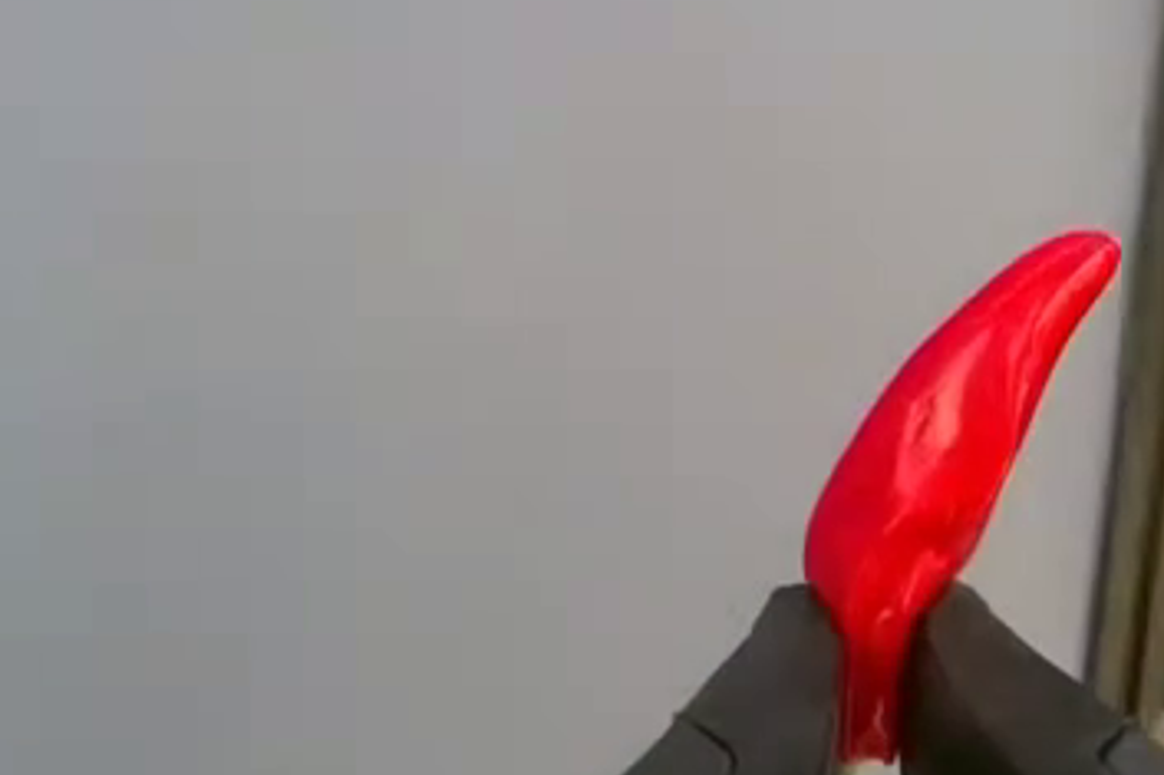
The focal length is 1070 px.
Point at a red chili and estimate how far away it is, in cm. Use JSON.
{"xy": [911, 489], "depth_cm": 9.3}
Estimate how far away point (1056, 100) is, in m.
0.194
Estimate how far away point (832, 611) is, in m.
0.092
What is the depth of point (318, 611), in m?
0.146
